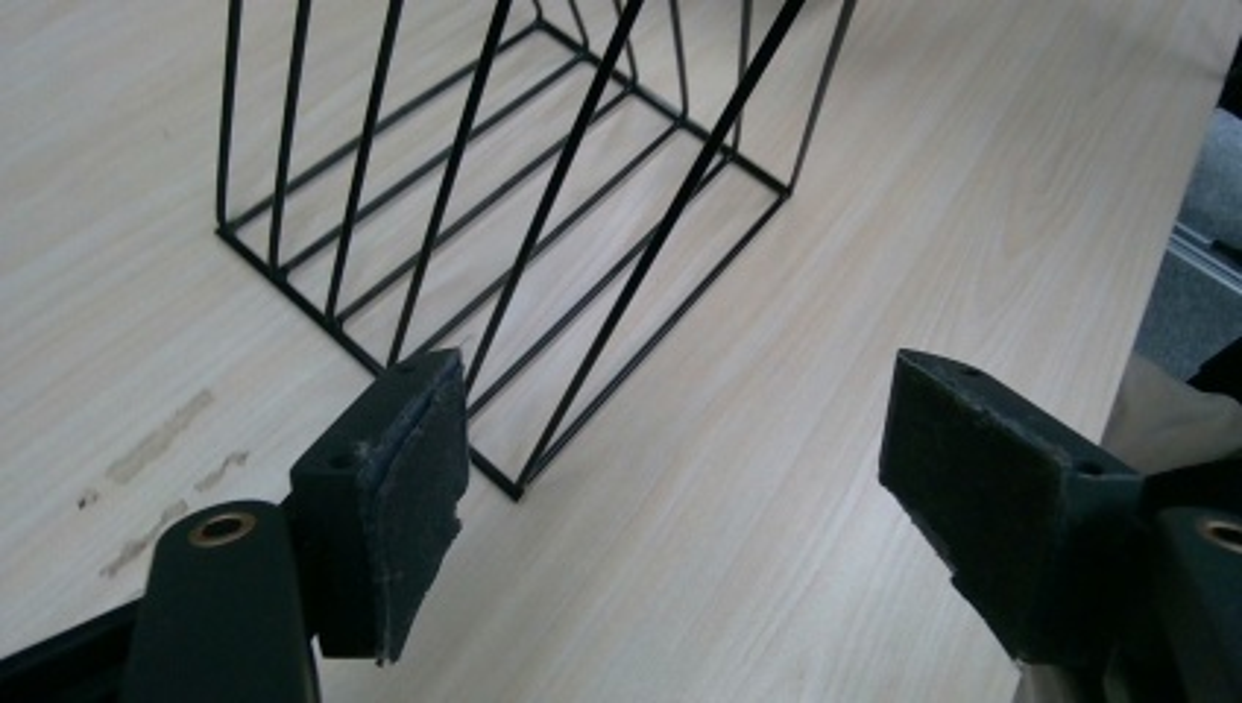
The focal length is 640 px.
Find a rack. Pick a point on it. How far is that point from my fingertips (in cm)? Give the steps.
Where the fingertips would meet: at (678, 388), depth ≈ 11.2 cm
Rack: at (572, 212), depth ≈ 28.3 cm
Ahead = object depth - fingertip depth = 28.3 - 11.2 = 17.1 cm
Right of the fingertips ≈ -3.1 cm
Down from the fingertips ≈ -6.8 cm
Straight-line distance = √(ahead² + right² + down²) = √(17.1² + (-3.1)² + (-6.8)²) = 18.7 cm
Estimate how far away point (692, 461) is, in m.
0.241
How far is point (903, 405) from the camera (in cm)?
9.6
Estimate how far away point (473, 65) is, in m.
0.309
